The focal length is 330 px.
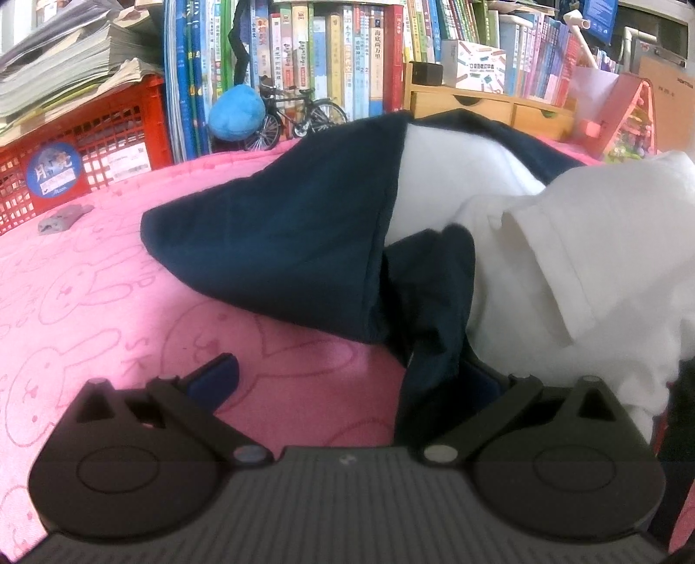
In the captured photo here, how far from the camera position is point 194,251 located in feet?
0.628

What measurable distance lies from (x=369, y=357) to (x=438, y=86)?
48.7 centimetres

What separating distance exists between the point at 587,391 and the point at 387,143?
0.214 metres

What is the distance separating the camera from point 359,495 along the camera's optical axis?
0.048 metres

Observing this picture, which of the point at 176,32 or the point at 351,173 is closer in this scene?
the point at 351,173

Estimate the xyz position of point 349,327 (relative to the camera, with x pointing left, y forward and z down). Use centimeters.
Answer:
(-0.1, 14.9, 2.2)

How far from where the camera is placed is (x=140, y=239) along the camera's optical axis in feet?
0.792

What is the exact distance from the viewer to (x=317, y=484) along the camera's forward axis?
0.051 metres

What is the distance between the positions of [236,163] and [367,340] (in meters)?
0.321

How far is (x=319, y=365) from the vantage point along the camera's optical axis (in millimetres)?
153

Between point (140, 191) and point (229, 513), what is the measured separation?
1.297ft

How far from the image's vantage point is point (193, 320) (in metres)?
0.173

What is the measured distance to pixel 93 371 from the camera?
138mm

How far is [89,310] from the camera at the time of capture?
17.4 cm

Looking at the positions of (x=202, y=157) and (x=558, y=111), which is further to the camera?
(x=558, y=111)

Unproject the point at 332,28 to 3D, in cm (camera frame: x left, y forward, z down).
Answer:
(2.3, 38.1, -38.2)

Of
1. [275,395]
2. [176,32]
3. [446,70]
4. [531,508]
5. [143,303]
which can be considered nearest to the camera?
[531,508]

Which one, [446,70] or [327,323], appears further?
[446,70]

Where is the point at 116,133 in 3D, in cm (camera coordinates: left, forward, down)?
(29.5, 30.3, -18.7)

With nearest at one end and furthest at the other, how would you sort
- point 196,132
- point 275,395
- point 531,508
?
point 531,508 < point 275,395 < point 196,132

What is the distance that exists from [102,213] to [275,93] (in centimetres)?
28.3

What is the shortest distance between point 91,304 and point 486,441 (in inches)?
9.70

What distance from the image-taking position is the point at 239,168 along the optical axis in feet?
1.179
